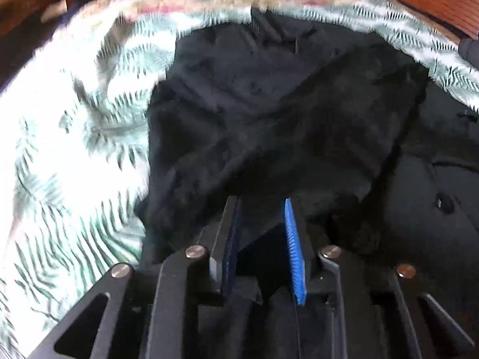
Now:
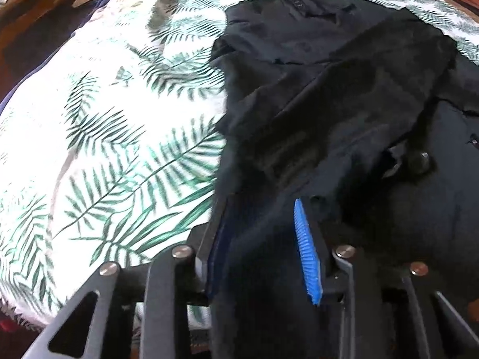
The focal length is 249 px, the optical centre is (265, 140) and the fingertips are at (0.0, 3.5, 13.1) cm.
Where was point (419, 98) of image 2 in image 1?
[380, 153]
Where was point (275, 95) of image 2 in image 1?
[202, 165]
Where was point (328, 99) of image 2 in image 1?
[269, 166]
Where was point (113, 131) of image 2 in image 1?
[52, 194]
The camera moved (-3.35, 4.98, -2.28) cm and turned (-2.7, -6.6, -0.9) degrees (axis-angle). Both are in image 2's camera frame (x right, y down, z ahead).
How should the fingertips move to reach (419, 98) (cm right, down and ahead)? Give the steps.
Match in image 1: (380, 153)
Lens distortion: too large to triangulate
Depth by eye ≈ 20.6 cm
Right of the camera ≈ 15.0 cm
Down from the camera ≈ -4.2 cm
From the fingertips = (right, down, depth) - fingertips = (15.0, -4.2, 20.6) - (0.0, 3.5, 13.1) = (15.0, -7.7, 7.5) cm
Between the fingers? no
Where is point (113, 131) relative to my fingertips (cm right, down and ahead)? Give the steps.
Match in image 1: (52, 194)
Lens distortion: too large to triangulate
Depth by eye ≈ 21.7 cm
Right of the camera ≈ -15.2 cm
Down from the camera ≈ -1.0 cm
From the fingertips = (right, down, depth) - fingertips = (-15.2, -1.0, 21.7) - (0.0, 3.5, 13.1) = (-15.2, -4.5, 8.6) cm
Between the fingers? no
